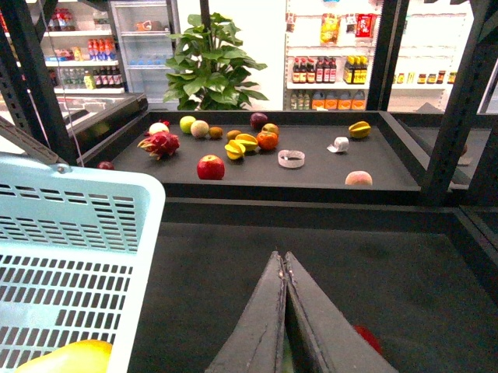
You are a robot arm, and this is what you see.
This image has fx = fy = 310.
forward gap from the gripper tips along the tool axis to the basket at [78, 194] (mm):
287
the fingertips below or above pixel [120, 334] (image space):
above
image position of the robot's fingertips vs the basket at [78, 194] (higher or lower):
lower
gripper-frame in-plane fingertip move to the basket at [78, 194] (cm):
24.5 left, 14.8 down
